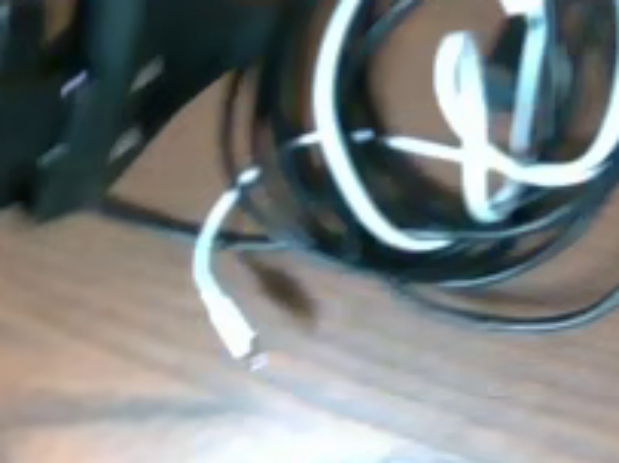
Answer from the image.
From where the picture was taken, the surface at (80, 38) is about 22 cm away.
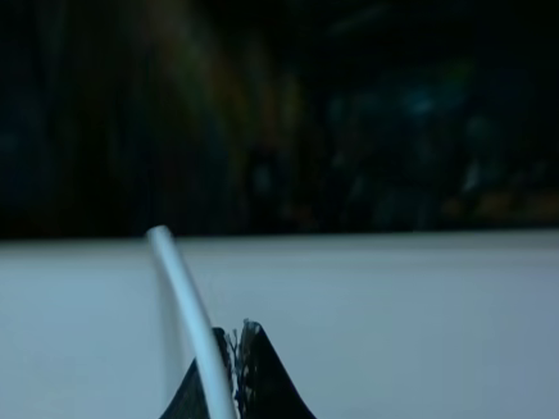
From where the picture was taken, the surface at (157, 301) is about 64 cm away.
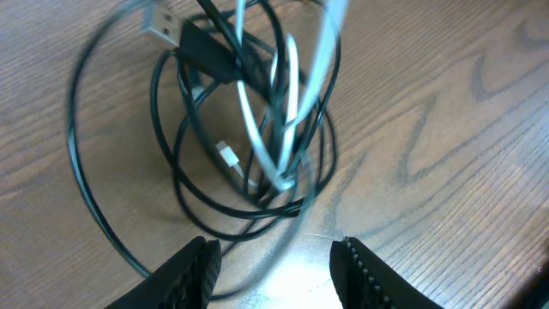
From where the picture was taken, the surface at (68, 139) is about 28 cm away.
